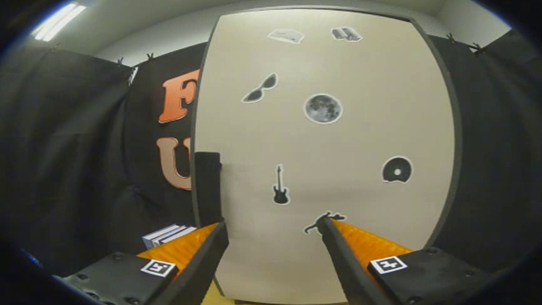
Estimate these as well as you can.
Operator: What distance is there between pixel <275, 218> and pixel <166, 265>? Give it in centimeters. Number only.
Robot: 17
Operator: Pixel <243, 56> further away than pixel <166, 265>? Answer yes or no.
Robot: yes
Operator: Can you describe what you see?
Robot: A tall pale panel with cut-out pictures on it, including a moon, sunglasses and a guitar, stands in front of black curtains with large orange letters on the left.
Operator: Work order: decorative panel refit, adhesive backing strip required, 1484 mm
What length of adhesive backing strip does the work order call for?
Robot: 1484 mm
Operator: Distance of the point at <327, 160> relative to pixel <353, 94>? Give it in centimeters. Number only.
Robot: 9
Operator: Looking at this photo, would you say pixel <147, 270> is nearer to the camera than pixel <338, 34>? Answer yes or no.
Robot: yes
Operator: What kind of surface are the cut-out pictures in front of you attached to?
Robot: A tall, pale upright panel
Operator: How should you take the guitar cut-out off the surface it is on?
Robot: Lift it gently by one edge and peel it away slowly so that it doesn't bend or tear.
